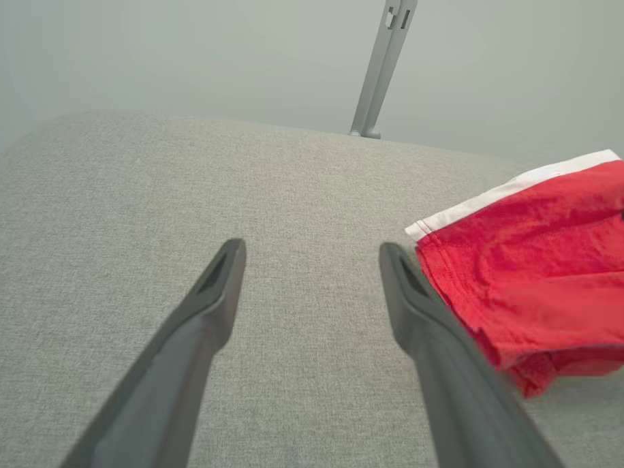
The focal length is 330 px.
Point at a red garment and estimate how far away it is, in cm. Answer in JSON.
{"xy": [578, 290], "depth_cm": 20.7}
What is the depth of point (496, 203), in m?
0.245
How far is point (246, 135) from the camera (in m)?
0.419
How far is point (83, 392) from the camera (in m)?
0.185
